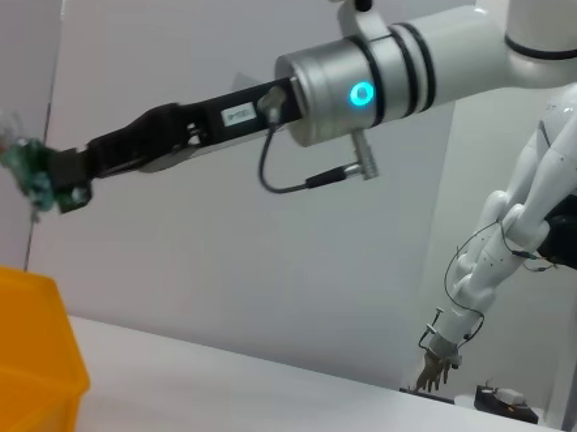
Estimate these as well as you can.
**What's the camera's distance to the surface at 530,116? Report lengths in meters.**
The surface at 530,116 sits about 2.443 meters away.

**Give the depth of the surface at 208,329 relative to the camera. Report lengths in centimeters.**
Somewhere near 82.0 centimeters.

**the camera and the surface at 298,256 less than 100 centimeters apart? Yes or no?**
Yes

